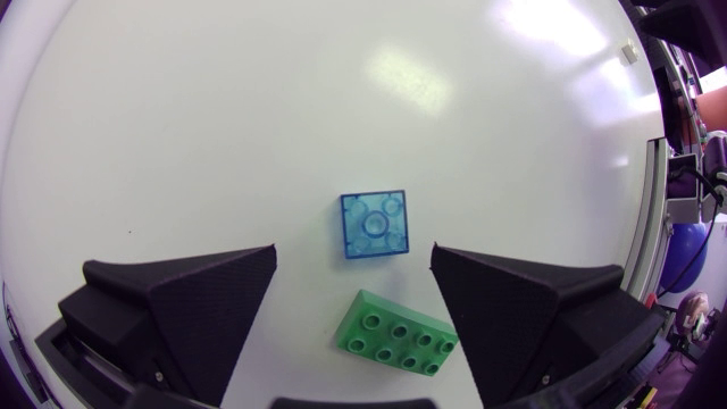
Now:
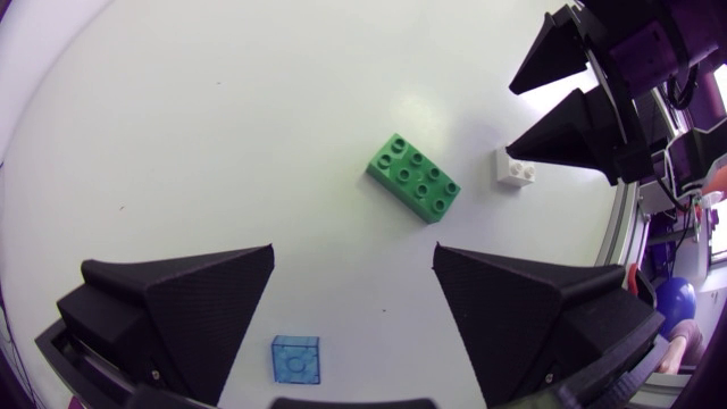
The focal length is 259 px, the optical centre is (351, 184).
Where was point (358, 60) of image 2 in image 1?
[286, 153]
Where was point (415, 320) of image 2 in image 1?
out of view
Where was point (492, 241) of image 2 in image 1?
hidden
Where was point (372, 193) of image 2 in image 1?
[349, 352]
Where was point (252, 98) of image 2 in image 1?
[170, 254]
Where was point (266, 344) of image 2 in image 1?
out of view
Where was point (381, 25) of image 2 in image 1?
[313, 58]
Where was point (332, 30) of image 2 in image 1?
[236, 97]
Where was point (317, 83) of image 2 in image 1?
[237, 217]
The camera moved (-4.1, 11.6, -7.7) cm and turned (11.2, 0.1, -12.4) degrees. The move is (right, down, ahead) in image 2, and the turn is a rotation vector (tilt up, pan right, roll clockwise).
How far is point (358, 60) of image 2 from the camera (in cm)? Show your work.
Match in image 1: (286, 153)
Lens distortion: too large to triangulate
Depth by eye ≈ 21.6 cm
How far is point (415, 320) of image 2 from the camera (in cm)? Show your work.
Match in image 1: out of view, so can't triangulate
Depth by eye ≈ 16.7 cm
